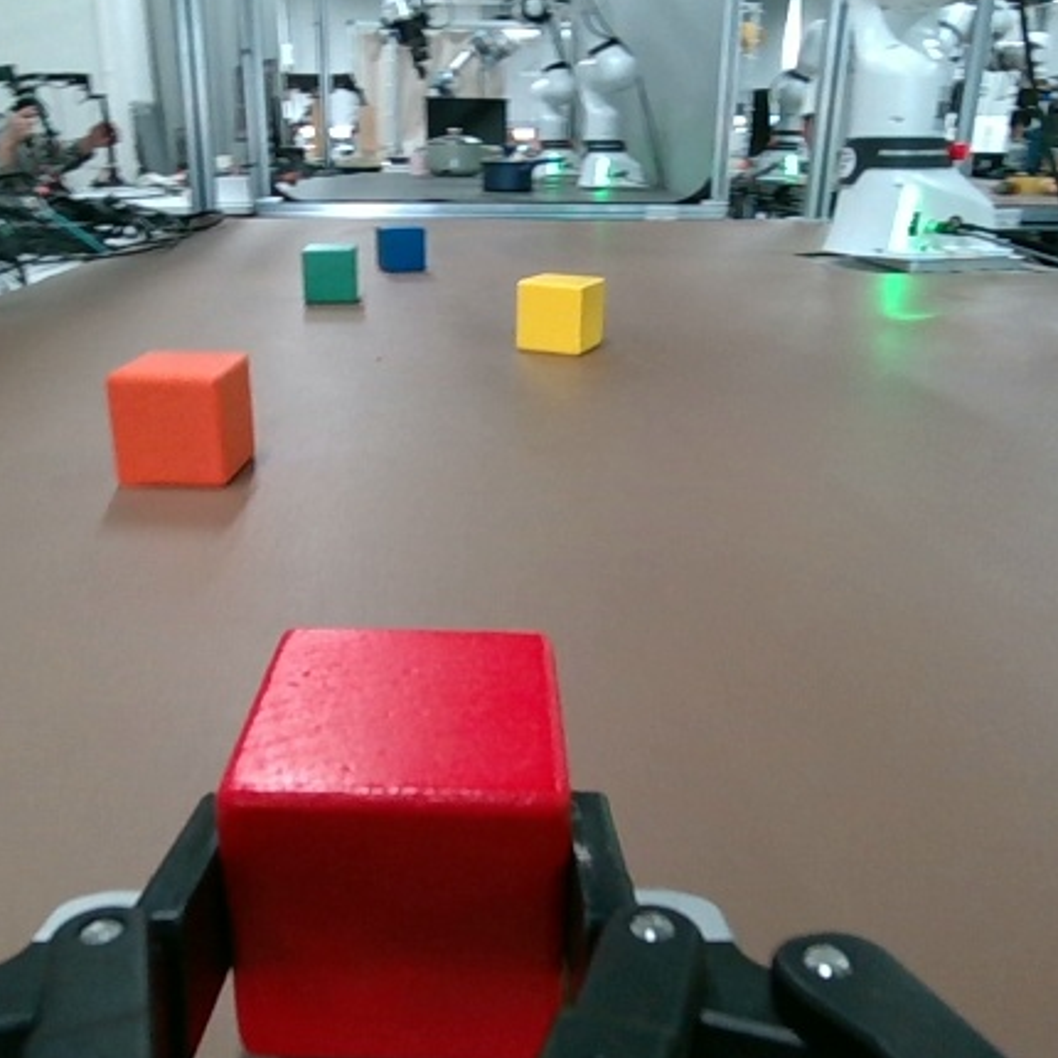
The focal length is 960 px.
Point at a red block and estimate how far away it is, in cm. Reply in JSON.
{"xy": [394, 827], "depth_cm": 12.4}
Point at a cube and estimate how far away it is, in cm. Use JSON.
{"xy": [183, 421], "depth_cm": 40.2}
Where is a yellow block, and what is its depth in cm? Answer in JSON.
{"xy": [559, 306], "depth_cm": 66.6}
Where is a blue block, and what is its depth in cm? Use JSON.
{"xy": [399, 244], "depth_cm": 109.9}
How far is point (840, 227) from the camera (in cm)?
120.8
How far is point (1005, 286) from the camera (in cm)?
101.8
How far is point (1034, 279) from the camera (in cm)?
106.3
